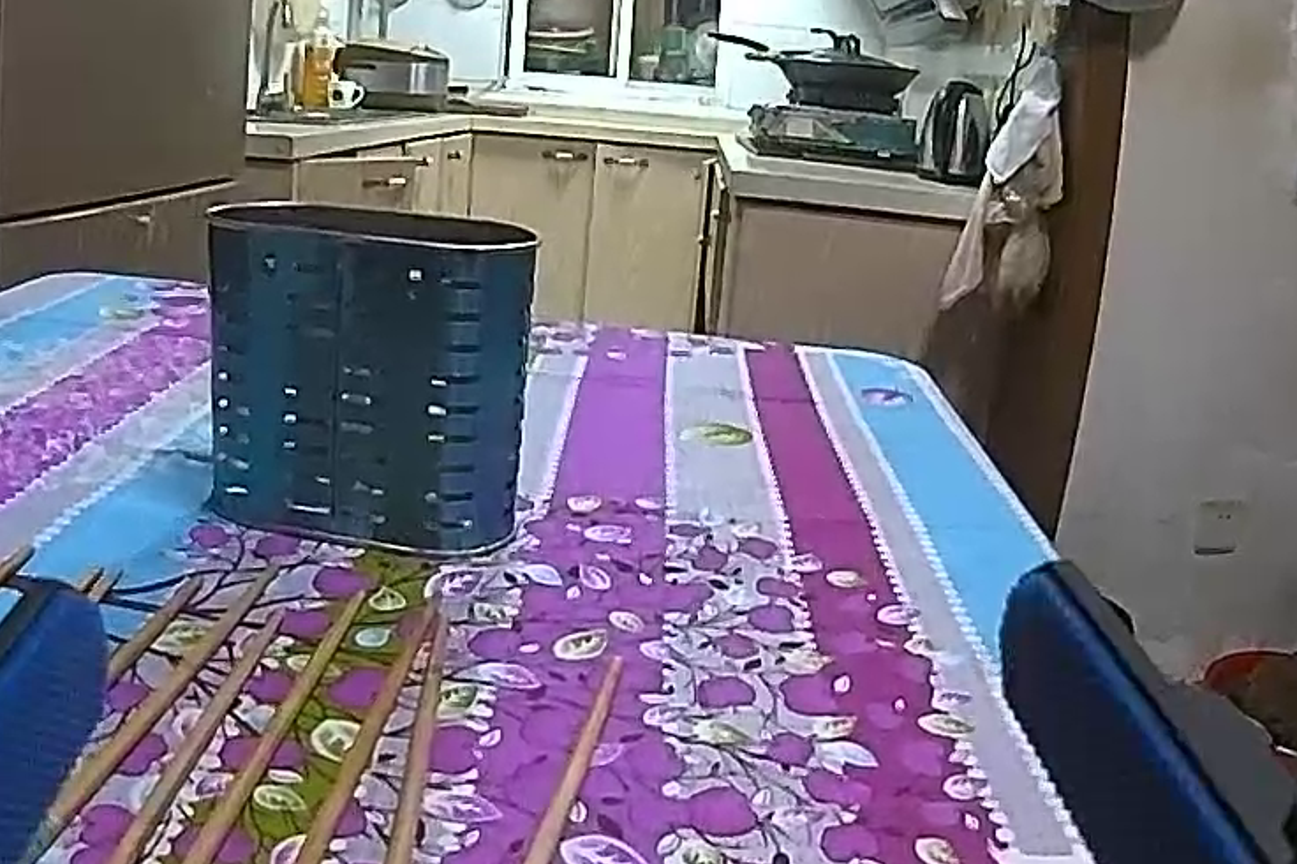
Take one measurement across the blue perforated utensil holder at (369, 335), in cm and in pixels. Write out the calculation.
Real span ≈ 13.9 cm
Edges: (213, 366), (523, 392)
Span in the image = √((523 − 213)² + (392 − 366)²) = 311 px
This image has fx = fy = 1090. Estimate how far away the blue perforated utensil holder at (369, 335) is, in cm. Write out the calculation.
Distance = focal length × real span / span in the image = 1090 × 13.9 / 311 = 48.7 cm
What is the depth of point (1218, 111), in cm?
144.7
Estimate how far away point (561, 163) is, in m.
3.381
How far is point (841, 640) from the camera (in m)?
0.414
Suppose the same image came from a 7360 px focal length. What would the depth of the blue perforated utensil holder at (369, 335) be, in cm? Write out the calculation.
Distance = focal length × real span / span in the image = 7360 × 13.9 / 311 = 329.0 cm
